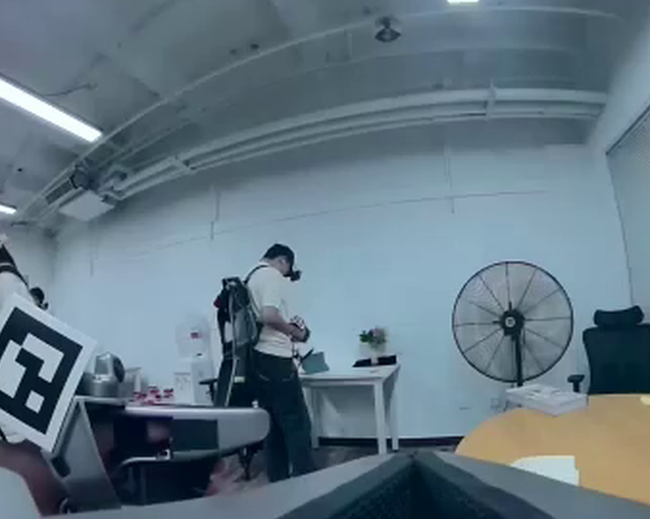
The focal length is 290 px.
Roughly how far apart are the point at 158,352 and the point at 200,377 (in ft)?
2.737

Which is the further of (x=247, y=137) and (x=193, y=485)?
(x=247, y=137)

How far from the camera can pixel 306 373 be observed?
2024mm

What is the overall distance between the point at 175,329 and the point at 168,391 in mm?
666

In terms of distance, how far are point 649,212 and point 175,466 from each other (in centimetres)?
243.3

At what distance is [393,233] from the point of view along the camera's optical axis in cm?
245.2

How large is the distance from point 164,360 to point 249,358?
2.013 meters

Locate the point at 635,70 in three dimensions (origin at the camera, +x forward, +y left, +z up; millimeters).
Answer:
(1085, -1903, 1437)

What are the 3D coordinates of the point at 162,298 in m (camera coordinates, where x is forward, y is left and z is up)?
(3.351, 1.893, -0.400)

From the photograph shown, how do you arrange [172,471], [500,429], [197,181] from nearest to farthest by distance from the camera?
[172,471], [500,429], [197,181]

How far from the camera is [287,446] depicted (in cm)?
164.5

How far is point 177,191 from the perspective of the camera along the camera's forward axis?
366.3 centimetres

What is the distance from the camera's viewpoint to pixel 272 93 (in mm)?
2926

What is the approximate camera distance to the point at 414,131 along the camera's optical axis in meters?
2.604

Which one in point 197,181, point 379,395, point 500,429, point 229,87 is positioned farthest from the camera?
point 197,181

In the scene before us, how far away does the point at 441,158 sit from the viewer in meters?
2.446

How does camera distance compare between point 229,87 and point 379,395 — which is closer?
point 379,395

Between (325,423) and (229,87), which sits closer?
(325,423)

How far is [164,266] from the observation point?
11.285ft

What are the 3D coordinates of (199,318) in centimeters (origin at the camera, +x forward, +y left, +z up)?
(301.6, 131.4, -56.6)

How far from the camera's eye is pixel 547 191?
6.549ft

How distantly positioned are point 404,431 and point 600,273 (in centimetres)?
210.1

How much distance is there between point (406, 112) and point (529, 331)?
6.228ft
